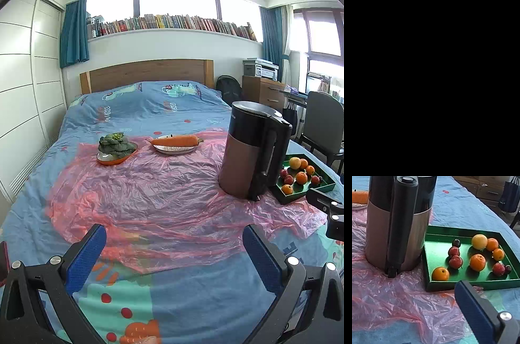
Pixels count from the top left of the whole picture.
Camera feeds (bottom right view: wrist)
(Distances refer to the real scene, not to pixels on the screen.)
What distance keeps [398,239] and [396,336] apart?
0.17 meters

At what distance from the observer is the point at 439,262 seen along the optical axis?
1.401 ft

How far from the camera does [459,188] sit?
0.99 m

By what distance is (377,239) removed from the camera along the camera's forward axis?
318 mm

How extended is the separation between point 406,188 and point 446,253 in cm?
29.0

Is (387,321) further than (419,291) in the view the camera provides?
No

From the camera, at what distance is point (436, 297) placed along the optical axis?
329 millimetres

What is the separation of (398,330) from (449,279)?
6.86 inches

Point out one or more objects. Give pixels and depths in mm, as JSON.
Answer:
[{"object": "green tray", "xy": [436, 244], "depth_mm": 480}]

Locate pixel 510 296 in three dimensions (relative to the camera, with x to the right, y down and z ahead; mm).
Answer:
(201, 99, 391)

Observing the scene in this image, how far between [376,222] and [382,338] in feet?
0.72

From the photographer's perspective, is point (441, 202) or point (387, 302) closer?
point (387, 302)

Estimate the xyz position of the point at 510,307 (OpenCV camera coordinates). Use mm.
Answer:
(192, 120, 366)

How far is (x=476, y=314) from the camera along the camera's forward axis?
90 mm

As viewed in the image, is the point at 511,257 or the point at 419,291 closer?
the point at 419,291

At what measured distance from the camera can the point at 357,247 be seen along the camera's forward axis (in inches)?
15.10

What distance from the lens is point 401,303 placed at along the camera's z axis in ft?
0.99

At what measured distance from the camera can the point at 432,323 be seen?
285 millimetres
